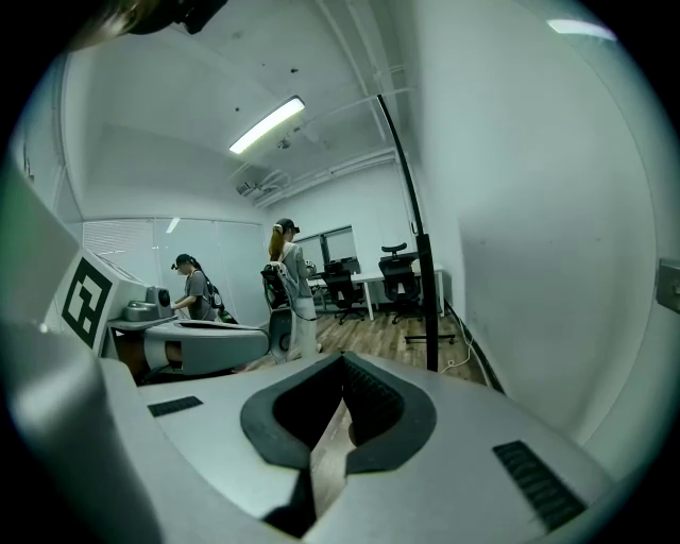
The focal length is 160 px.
<question>What's the distance from my viewpoint to point [248, 307], in metres?</question>
<answer>3.1 m.</answer>
<question>If you measured from the camera, would point [241, 358] or point [428, 203] be closer?</question>
<answer>Point [241, 358].</answer>
<question>Ranking point [247, 285] and point [488, 300] by distance from the camera, which comes out farther?</question>
<answer>Point [247, 285].</answer>
<question>Does point [218, 209] fall at a range of less than 6 m from the camera?</question>
<answer>Yes.</answer>
<question>What's the camera depth reading for point [302, 215], in metres?</question>
<answer>3.6 m.</answer>
